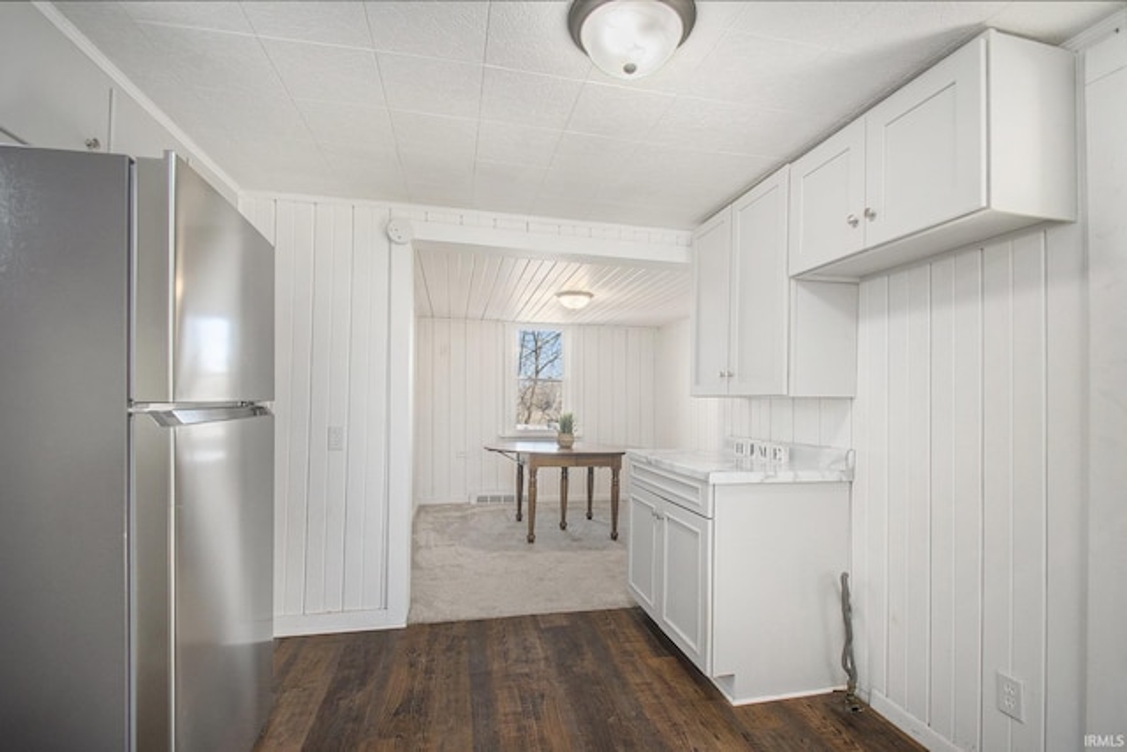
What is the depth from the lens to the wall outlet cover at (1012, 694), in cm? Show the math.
Opposite edges: (1009, 675), (1011, 718)
Actual size parallel to the image plane ≈ 13.2 cm
Size in the image = √((1011 − 1009)² + (718 − 675)²) = 43 px
Focal length ≈ 510 px
Distance = focal length × actual size / size in the image = 510 × 13.2 / 43 = 156.6 cm
